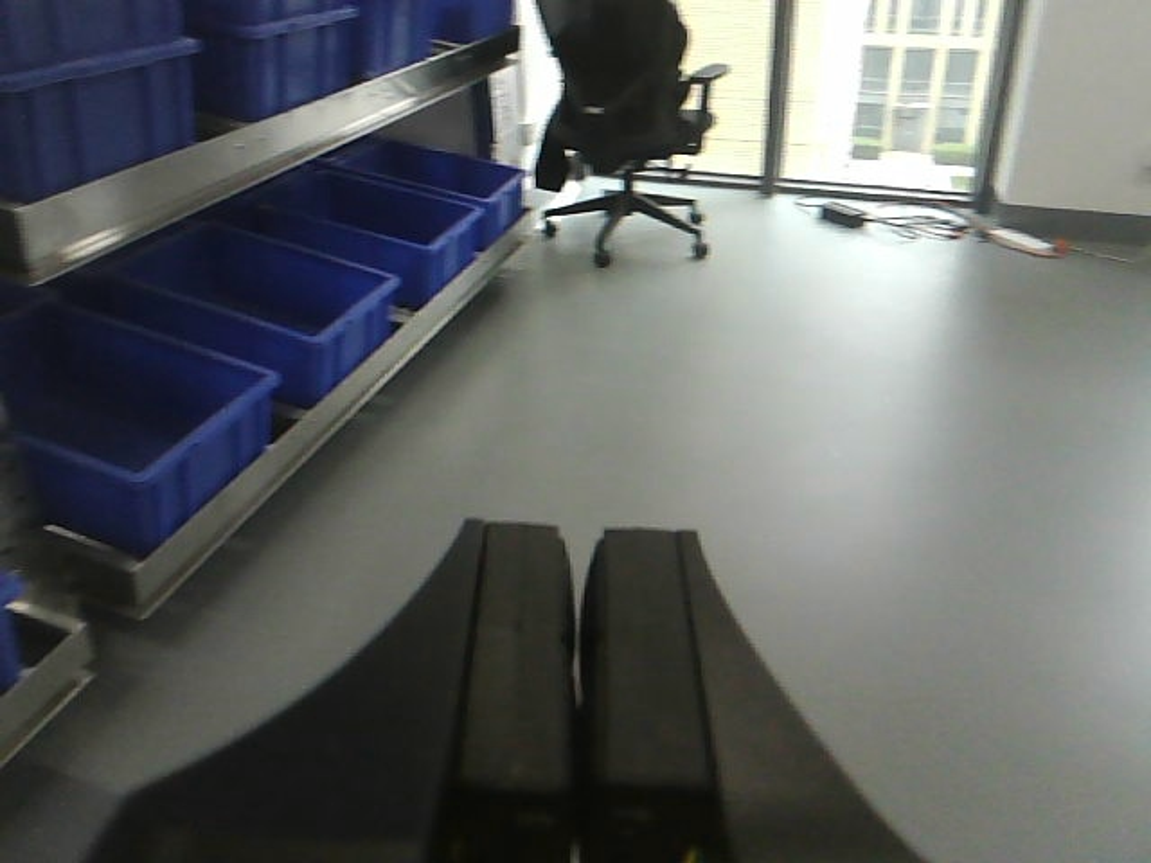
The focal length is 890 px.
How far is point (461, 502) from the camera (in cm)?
184.4
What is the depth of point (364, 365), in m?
1.834
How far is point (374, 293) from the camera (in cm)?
188.6
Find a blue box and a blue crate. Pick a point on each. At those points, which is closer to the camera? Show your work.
Blue box: at (281, 306), depth ~ 198.3 cm
Blue crate: at (81, 121), depth ~ 102.5 cm
Compare the depths: 102.5 < 198.3
Closer: blue crate
